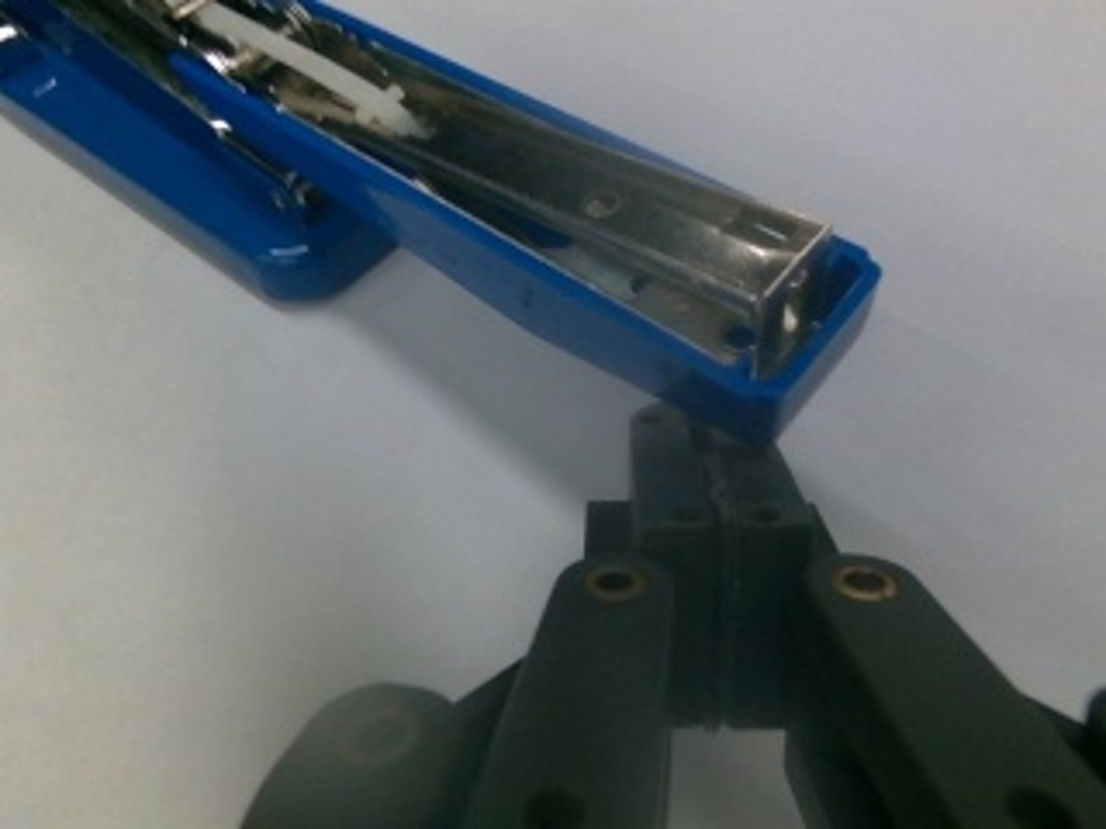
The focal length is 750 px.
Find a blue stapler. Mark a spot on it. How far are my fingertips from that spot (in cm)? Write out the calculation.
Where the fingertips would meet: pixel (683, 457), depth ≈ 11.2 cm
Blue stapler: pixel (316, 146), depth ≈ 11.1 cm
Forward = object depth − fingertip depth = 11.1 − 11.2 = -0.1 cm
Right of the fingertips ≈ -5.4 cm
Down from the fingertips ≈ -4.6 cm
Distance = √(forward² + right² + down²) = √((-0.1)² + (-5.4)² + (-4.6)²) = 7.1 cm
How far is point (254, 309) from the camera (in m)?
0.134
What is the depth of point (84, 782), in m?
0.098
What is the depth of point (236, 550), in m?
0.113
